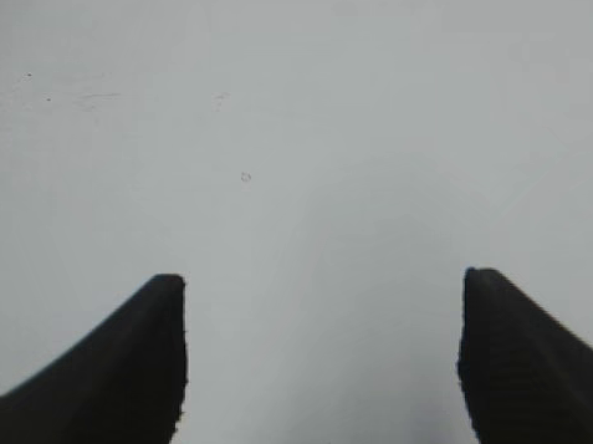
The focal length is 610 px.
Pixel column 101, row 92 has a depth from the camera of 0.46 m.
From pixel column 76, row 8 to pixel column 195, row 67 it is 0.12 m.
The z-distance from the camera to pixel column 195, row 67 is 0.48 m.
When pixel column 372, row 239 and pixel column 76, row 8 are compared by distance to the camera, the closer is pixel column 372, row 239.
The nearer to the camera, of pixel column 400, row 305 and pixel column 382, row 67, is pixel column 400, row 305.
Pixel column 272, row 419 is at a depth of 0.33 m.
From pixel column 272, row 419 to pixel column 400, row 305 it is 0.10 m.
The distance from pixel column 372, row 239 to pixel column 382, row 67 is 0.16 m.
